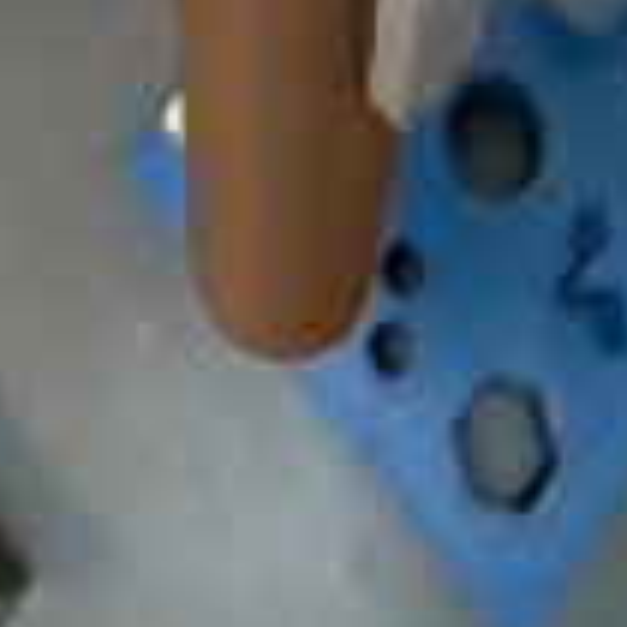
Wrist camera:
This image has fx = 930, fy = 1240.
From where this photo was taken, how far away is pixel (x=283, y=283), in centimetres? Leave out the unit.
17.3
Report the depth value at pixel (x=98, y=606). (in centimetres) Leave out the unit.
45.9
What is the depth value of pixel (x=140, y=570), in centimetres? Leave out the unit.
45.8
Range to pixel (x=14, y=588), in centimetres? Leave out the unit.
44.5
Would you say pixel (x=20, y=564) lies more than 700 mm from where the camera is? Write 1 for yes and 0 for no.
0
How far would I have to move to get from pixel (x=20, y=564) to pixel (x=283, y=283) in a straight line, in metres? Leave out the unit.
0.331
